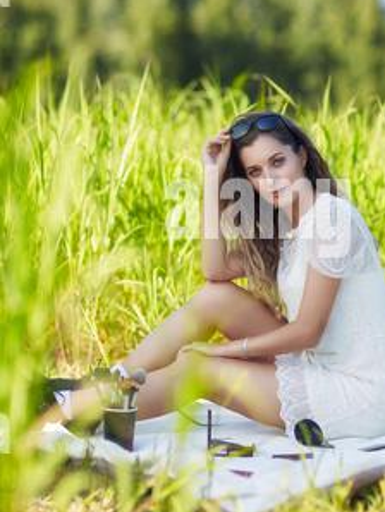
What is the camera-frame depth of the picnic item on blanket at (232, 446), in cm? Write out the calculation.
Edge pixels: (206, 415), (253, 454)
Actual size across the line of sight ≈ 14.0 cm
Size in pixels = sqrt((253 - 206)^2 + (454 - 415)^2) = 61 px
Focal length ≈ 1110 px
Depth = focal length * actual size / size in pixels = 1110 * 14.0 / 61 = 254.8 cm
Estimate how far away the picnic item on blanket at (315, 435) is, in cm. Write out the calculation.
Edge pixels: (304, 419), (325, 448)
Actual size across the line of sight ≈ 8.5 cm
Size in pixels = sqrt((325 - 304)^2 + (448 - 419)^2) = 36 px
Depth = focal length * actual size / size in pixels = 1110 * 8.5 / 36 = 262.1 cm
